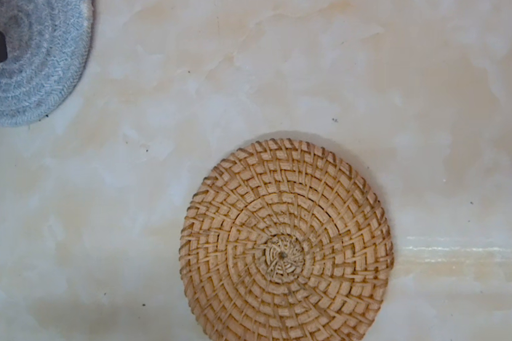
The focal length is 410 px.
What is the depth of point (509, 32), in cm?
19.7
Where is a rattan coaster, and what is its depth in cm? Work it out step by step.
Location: (286, 255)
Edge pixels: (183, 227), (386, 285)
Size in pixels = √((386 − 183)² + (285 − 227)²) = 211 px
True size ≈ 10.6 cm
Depth = focal length × true size ÷ size in pixels = 410 × 10.6 ÷ 211 = 20.6 cm
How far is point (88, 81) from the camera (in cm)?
23.9
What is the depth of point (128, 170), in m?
0.230
